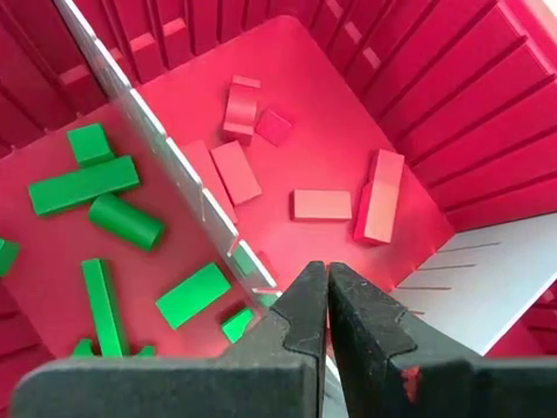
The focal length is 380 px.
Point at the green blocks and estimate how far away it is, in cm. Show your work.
Position in the image: (92, 185)
Opposite edges: (31, 202), (135, 171)
Span in pixels = sqrt((135 - 31)**2 + (202 - 171)**2) = 109 px
Actual span ~ 9.3 cm
Distance = focal length * actual span / span in pixels = 380 * 9.3 / 109 = 32.4 cm
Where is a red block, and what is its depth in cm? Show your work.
Position in the image: (323, 206)
Opposite edges: (294, 204), (351, 204)
Span in pixels = 351 - 294 = 57 px
Actual span ~ 6.0 cm
Distance = focal length * actual span / span in pixels = 380 * 6.0 / 57 = 40.0 cm
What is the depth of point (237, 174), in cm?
37.0
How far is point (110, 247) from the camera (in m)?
0.351
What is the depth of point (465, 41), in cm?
28.4
